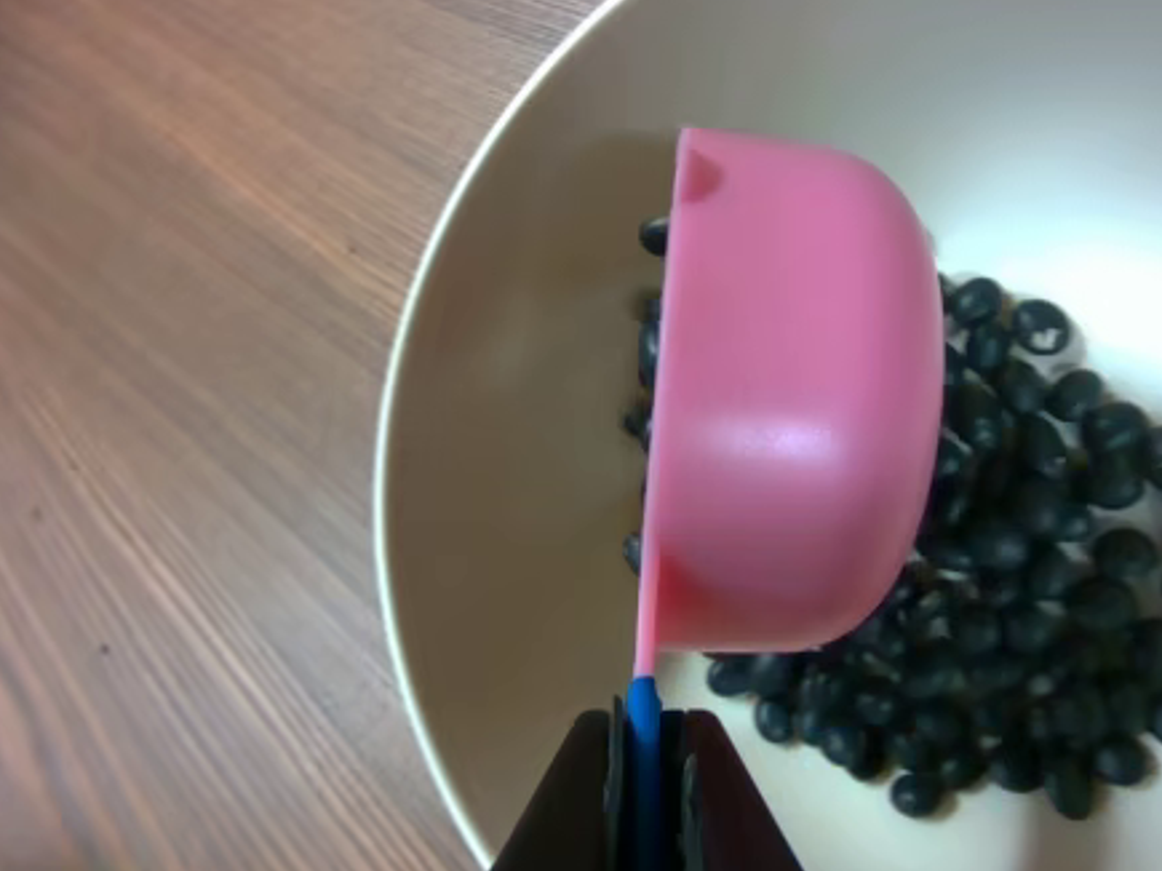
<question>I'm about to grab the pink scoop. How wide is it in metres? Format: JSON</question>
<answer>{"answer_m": 0.031}</answer>
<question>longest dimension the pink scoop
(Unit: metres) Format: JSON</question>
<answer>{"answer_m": 0.060}</answer>
